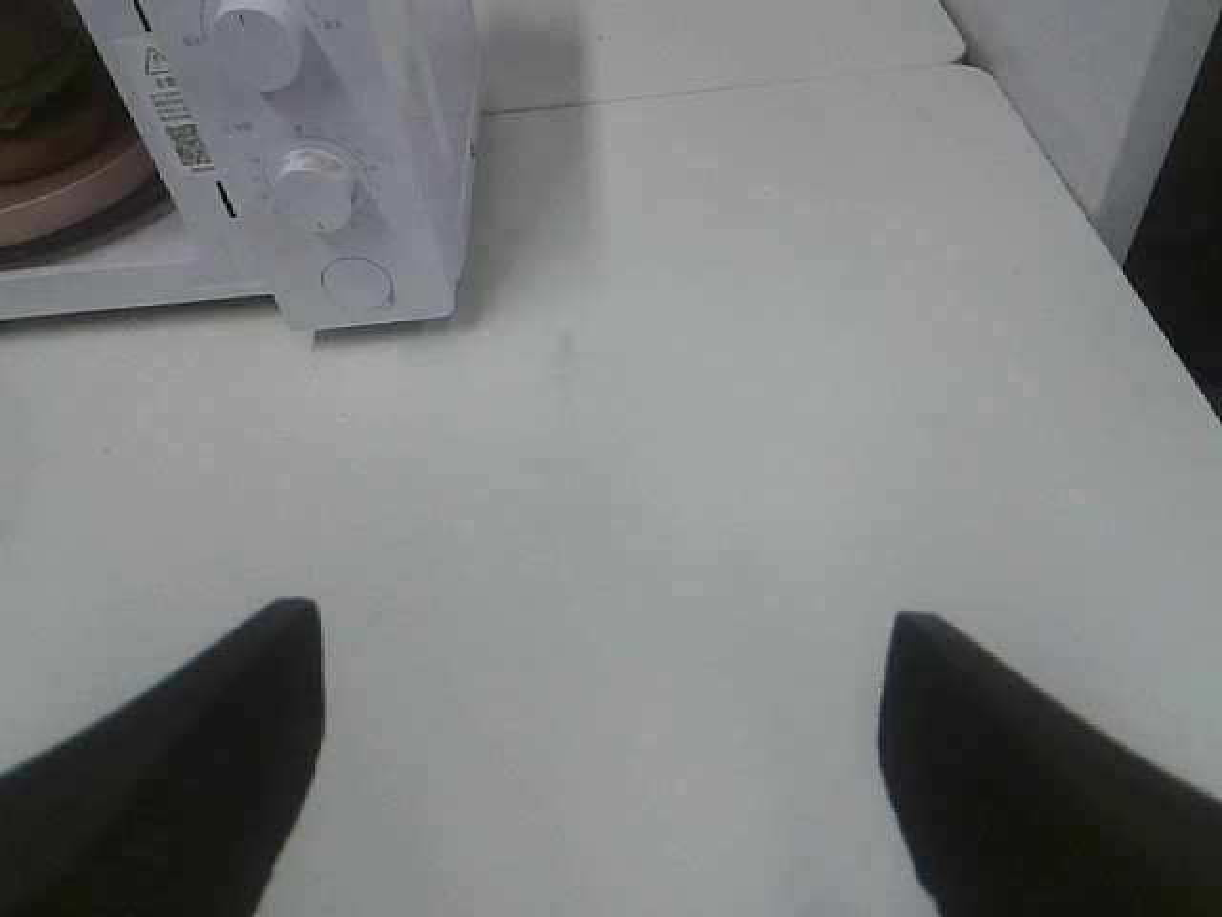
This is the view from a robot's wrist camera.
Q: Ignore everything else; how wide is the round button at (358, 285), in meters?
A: 0.035
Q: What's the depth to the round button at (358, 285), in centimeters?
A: 49.9
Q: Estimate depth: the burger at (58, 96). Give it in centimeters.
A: 56.7
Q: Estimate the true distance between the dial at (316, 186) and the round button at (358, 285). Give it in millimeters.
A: 70
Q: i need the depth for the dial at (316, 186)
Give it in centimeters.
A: 43.9
